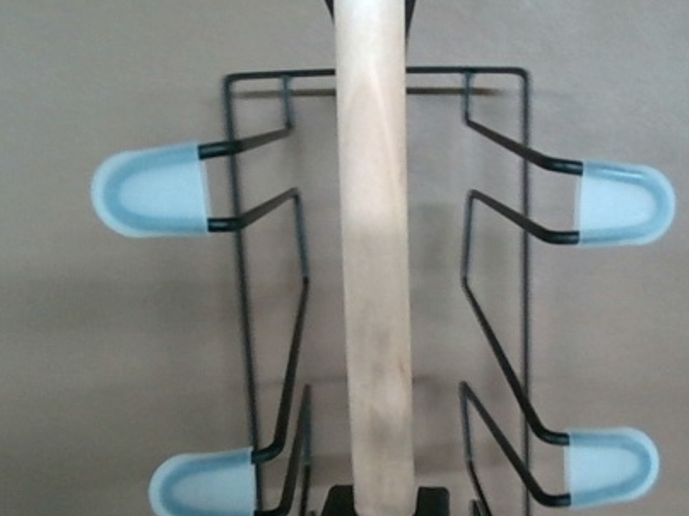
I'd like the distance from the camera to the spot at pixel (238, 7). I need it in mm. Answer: Approx. 315mm
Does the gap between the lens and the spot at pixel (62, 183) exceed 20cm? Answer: Yes
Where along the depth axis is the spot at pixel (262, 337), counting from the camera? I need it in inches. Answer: Approx. 13.2in
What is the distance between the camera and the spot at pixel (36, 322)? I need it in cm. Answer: Approx. 33.9cm
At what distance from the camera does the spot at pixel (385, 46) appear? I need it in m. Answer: Approx. 0.124m
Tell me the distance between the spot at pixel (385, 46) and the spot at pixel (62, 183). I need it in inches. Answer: Approx. 9.7in
